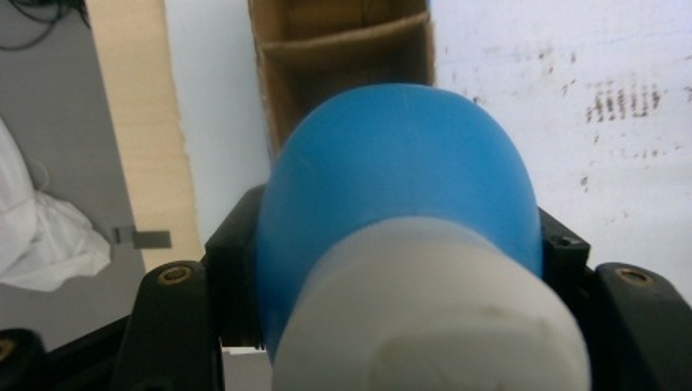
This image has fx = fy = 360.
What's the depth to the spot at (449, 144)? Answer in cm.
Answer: 9 centimetres
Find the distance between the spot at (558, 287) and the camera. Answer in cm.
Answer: 9 centimetres
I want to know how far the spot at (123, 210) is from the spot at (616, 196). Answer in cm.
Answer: 129 centimetres
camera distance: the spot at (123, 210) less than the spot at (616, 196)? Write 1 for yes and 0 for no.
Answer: 0
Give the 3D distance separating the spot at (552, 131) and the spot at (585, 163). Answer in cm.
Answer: 5 centimetres
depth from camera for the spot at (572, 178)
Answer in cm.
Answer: 37 centimetres
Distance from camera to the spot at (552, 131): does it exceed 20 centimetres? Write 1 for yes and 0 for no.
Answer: 1
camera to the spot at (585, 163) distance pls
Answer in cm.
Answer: 36 centimetres
